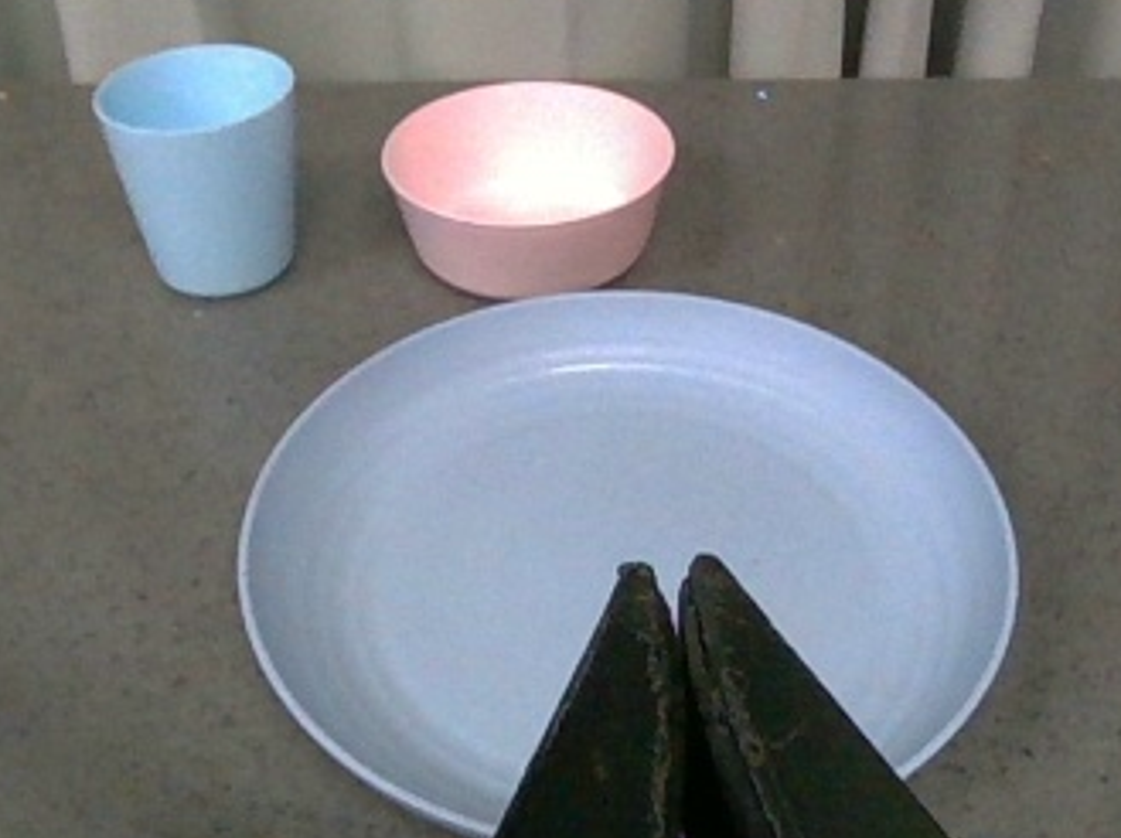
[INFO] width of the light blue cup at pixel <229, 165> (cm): 6.6
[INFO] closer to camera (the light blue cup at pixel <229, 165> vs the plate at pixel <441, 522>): plate
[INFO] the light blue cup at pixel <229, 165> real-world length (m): 0.105
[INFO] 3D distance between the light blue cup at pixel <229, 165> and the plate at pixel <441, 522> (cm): 17.2
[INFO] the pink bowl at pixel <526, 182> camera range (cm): 61.6
